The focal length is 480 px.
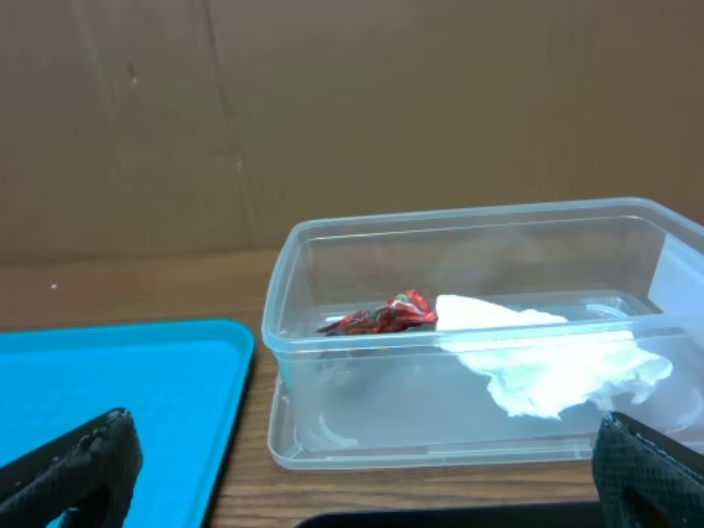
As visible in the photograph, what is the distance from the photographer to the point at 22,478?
0.067 m

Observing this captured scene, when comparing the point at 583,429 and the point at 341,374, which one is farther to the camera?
the point at 583,429

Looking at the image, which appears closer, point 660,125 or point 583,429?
point 583,429

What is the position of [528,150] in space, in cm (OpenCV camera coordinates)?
(21.8, -14.0, 57.9)

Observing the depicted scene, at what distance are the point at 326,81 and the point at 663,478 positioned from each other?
1.786 ft

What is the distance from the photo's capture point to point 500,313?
403 mm

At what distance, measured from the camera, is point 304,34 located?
53.0 cm

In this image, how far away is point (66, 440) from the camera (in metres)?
0.078

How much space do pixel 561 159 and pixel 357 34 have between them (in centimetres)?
28.8

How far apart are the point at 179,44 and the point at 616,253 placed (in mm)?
512

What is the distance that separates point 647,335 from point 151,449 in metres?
0.336

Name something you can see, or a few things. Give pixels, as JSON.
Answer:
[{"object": "clear bin", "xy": [486, 232]}]

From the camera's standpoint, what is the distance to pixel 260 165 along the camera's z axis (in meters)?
0.601

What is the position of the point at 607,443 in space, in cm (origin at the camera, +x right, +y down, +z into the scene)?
(4.9, 3.4, 8.9)

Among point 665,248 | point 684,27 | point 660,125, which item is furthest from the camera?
point 660,125

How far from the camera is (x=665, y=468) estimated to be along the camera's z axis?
72 mm

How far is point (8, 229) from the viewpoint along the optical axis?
65.5cm

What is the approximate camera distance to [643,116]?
1.818ft
